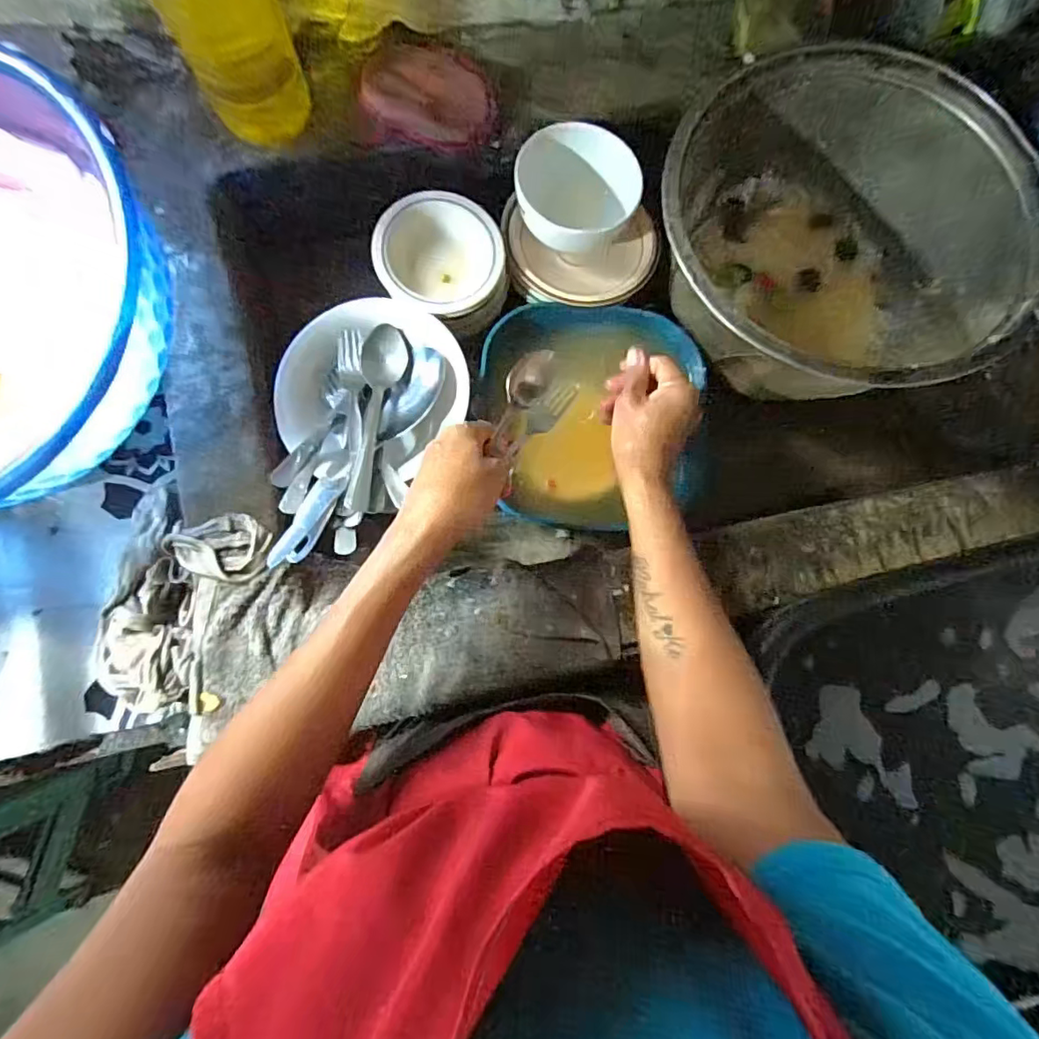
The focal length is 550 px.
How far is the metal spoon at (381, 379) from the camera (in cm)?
47.7
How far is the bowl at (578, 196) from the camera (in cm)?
50.1
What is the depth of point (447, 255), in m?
0.48
